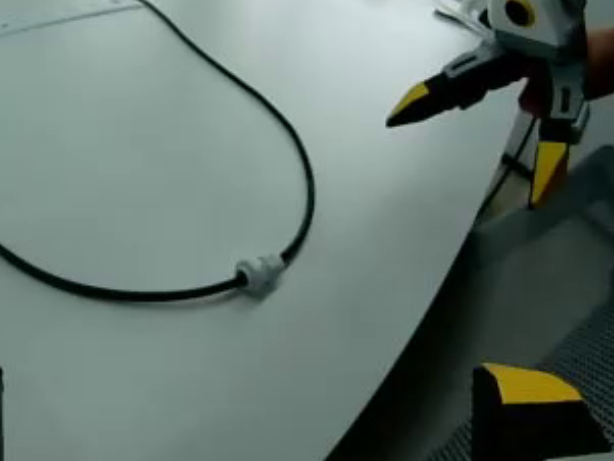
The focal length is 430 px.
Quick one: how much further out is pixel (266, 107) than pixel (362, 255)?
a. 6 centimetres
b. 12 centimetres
b. 12 centimetres
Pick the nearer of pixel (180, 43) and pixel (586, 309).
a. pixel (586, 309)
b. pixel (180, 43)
a. pixel (586, 309)
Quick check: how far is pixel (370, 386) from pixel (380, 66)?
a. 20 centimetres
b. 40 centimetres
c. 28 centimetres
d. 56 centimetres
d. 56 centimetres
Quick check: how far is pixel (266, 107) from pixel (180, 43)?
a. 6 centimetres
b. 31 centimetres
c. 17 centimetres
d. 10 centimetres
c. 17 centimetres
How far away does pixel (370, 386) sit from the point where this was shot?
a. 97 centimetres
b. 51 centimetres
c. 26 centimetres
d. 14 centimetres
c. 26 centimetres
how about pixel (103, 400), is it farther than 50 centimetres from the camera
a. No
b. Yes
a. No
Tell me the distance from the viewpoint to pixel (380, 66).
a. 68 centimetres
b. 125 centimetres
a. 68 centimetres
